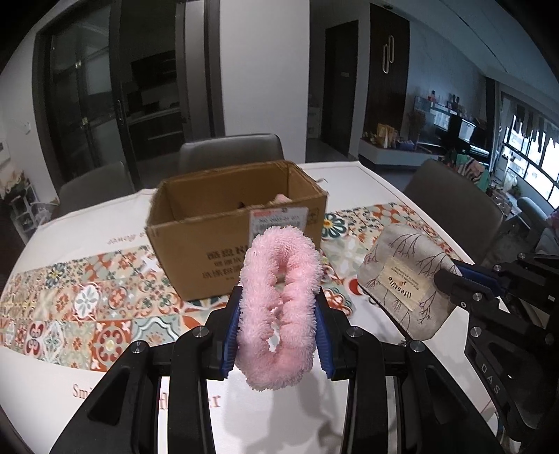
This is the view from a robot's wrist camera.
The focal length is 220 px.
Which of the shipping label at pixel <276, 218> or the fluffy pink headband at pixel <280, 311> is the shorter distance from the camera? Answer in a sentence.
=> Of the shipping label at pixel <276, 218> and the fluffy pink headband at pixel <280, 311>, the shallower in depth is the fluffy pink headband.
In the actual world, the fluffy pink headband at pixel <280, 311> is how far from the spot at <315, 80> in centimeters? Answer in a sentence.
=> The distance from the fluffy pink headband at pixel <280, 311> to the spot at <315, 80> is 387.4 centimeters.
depth check: the spot at <116, 154> vs the spot at <386, 198>, which is farther
Answer in a sentence.
=> From the camera's viewpoint, the farther of the spot at <116, 154> and the spot at <386, 198> is the spot at <116, 154>.
Please give distance of the shipping label at pixel <276, 218> from the spot at <290, 93>. (Unit: centimeters) Answer in a sentence.
=> The distance separating the shipping label at pixel <276, 218> and the spot at <290, 93> is roughly 135.5 centimeters.
